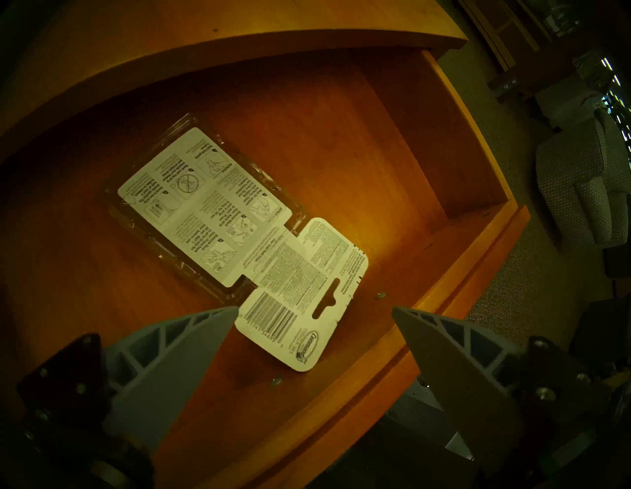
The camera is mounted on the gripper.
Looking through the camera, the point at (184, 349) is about 7.3 cm away.
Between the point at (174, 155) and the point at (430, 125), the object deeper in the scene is the point at (430, 125).
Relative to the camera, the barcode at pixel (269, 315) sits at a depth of 14.8 cm.
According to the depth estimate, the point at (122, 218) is 13.0 cm from the camera.
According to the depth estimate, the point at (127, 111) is 16.0 cm from the camera.
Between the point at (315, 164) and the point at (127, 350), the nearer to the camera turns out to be the point at (127, 350).
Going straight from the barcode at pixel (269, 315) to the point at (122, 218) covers 10.8 cm.
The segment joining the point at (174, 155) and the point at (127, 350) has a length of 12.8 cm.
